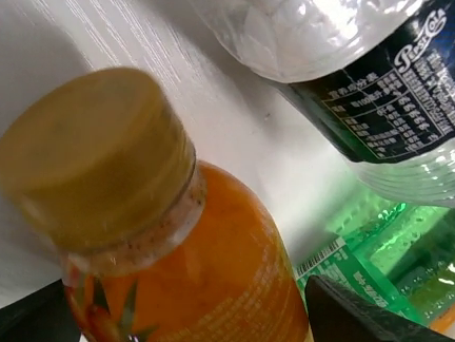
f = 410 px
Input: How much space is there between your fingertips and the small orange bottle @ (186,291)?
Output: 2.2in
